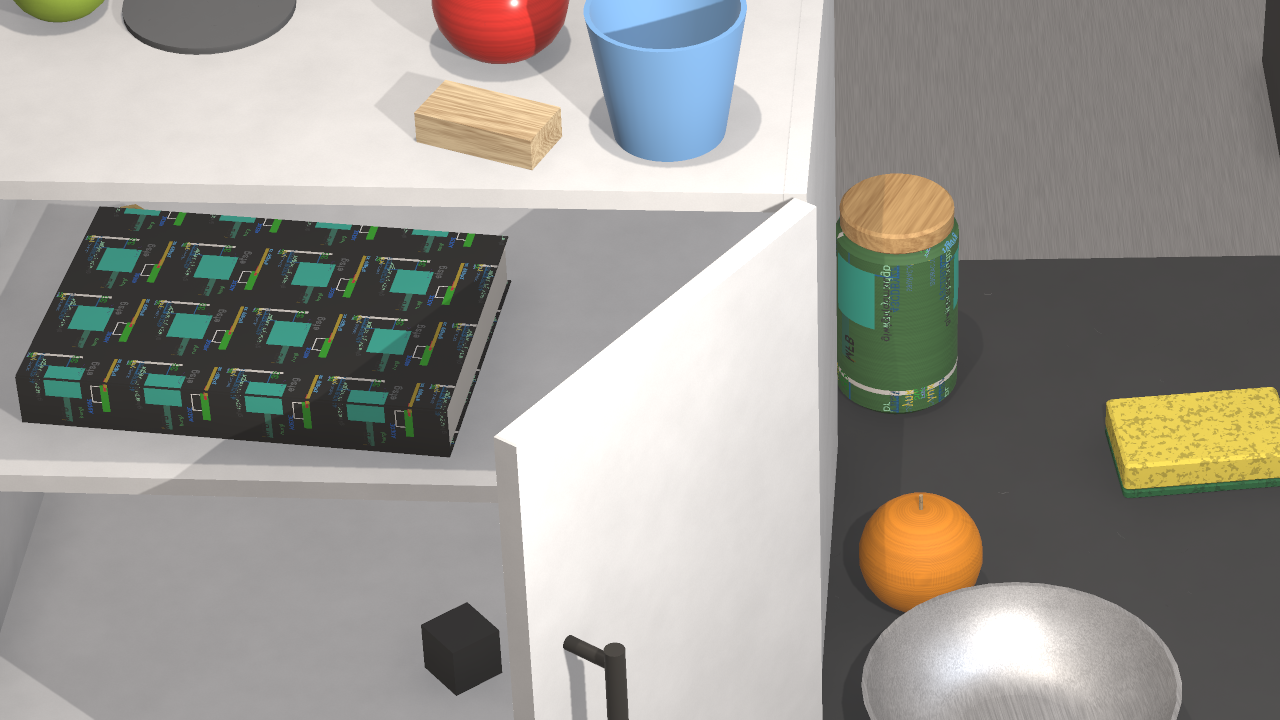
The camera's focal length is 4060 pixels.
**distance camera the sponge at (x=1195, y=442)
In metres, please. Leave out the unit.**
2.5

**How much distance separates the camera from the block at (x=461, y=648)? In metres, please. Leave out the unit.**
2.4

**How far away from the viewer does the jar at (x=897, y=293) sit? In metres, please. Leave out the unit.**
2.5

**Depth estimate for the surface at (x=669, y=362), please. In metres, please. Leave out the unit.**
2.0

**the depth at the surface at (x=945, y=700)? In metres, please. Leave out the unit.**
2.4

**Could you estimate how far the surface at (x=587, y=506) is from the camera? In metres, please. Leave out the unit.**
2.0

